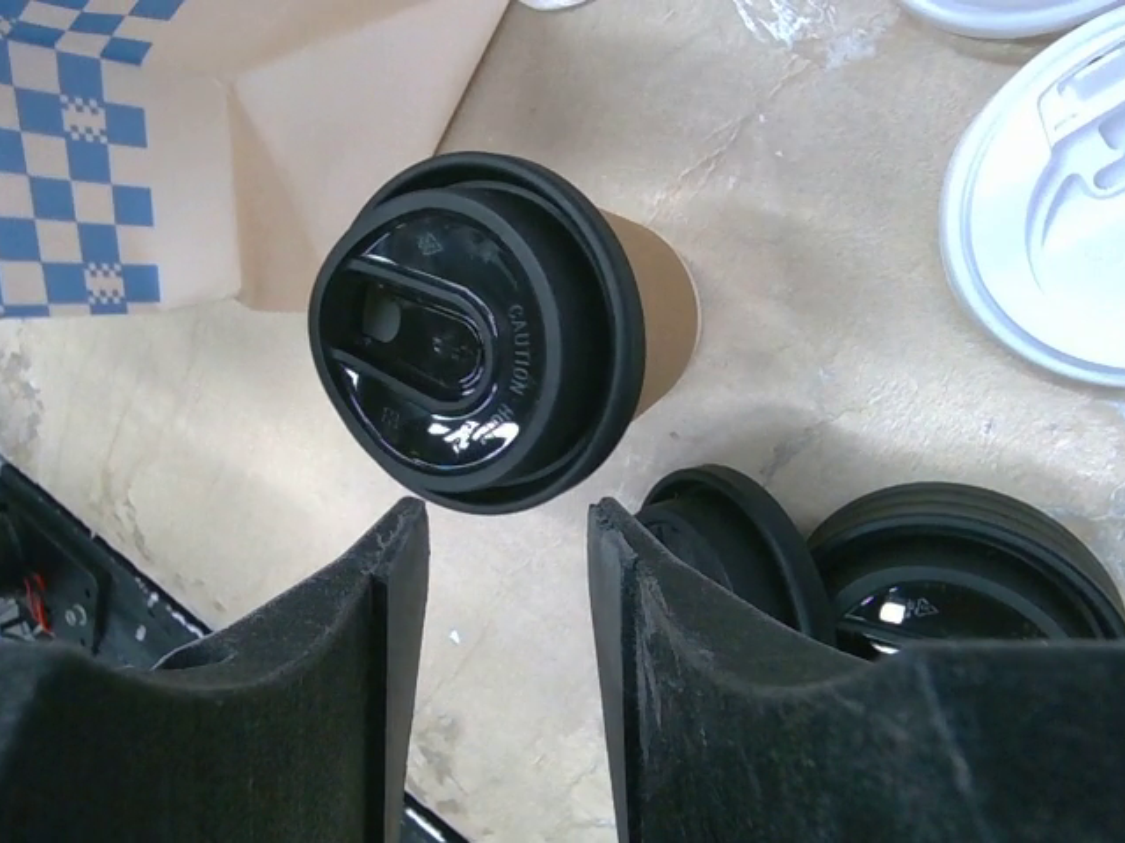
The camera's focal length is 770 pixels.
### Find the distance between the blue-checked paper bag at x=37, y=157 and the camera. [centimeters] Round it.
20

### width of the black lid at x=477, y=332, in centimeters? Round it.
8

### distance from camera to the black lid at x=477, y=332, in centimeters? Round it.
17

